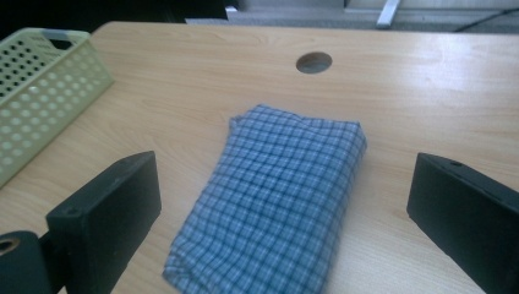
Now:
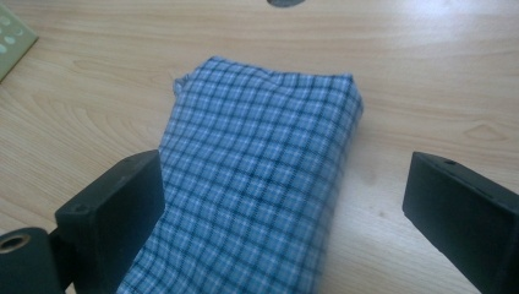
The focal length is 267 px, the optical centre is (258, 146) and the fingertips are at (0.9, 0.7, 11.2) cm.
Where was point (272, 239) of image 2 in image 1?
[298, 236]
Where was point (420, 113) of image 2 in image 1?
[408, 153]
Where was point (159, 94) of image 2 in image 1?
[213, 129]
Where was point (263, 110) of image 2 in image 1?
[298, 141]
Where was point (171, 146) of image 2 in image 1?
[228, 162]
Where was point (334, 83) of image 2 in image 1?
[347, 126]
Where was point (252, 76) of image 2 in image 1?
[290, 118]
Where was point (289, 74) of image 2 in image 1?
[315, 119]
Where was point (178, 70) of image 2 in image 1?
[228, 112]
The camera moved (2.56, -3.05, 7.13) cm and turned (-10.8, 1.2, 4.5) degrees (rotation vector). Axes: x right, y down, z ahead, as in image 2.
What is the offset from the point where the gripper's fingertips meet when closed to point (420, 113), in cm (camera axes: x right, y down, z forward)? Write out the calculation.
Same point in image 1: (408, 153)
Lens distortion: small
With the camera's turn undone = (408, 153) rotated by (10.8, -1.2, -4.5) degrees = (401, 91)
Shift in y = 91 − 113 = -22 px
Pixels from centre = 91 − 146 = -55 px
Depth = (focal length × move down − pixels from centre × move ahead) ÷ shift = (267 × (-3.05) − (-55) × 7.13) ÷ (-22) = (-814.35 − (-392.15)) ÷ (-22) = -422.2 ÷ (-22) = 19.2 cm
Right of the camera = (x − centre x) × depth ÷ focal length = (420 − 258) × 19.2 ÷ 267 = 11.6 cm
Down from the camera = (y − centre y) × depth ÷ focal length = (113 − 146) × 19.2 ÷ 267 = -2.4 cm
Offset = (right, down, depth) − fingertips = (11.6, -2.4, 19.2) − (0.9, 0.7, 11.2) = (10.7, -3.1, 8.0) cm
Would the fingertips close on that exact spot? no
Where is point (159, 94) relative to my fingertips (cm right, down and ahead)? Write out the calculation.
Same point in image 1: (213, 129)
Lens distortion: small
With the camera's turn undone = (213, 129) rotated by (10.8, -1.2, -4.5) degrees = (203, 81)
Shift in x = 203 − 159 = 44 px
Pixels from centre = 203 − 258 = -55 px
Depth = (focal length × move right − pixels from centre × move ahead) ÷ shift = (267 × 2.56 − (-55) × 7.13) ÷ 44 = (683.52 − (-392.15)) ÷ 44 = 1075.67 ÷ 44 = 24.4 cm
Right of the camera = (x − centre x) × depth ÷ focal length = (159 − 258) × 24.4 ÷ 267 = -9.0 cm
Down from the camera = (y − centre y) × depth ÷ focal length = (94 − 146) × 24.4 ÷ 267 = -4.8 cm
Offset = (right, down, depth) − fingertips = (-9.0, -4.8, 24.4) − (0.9, 0.7, 11.2) = (-9.9, -5.5, 13.2) cm
Would the fingertips close on that exact spot? no
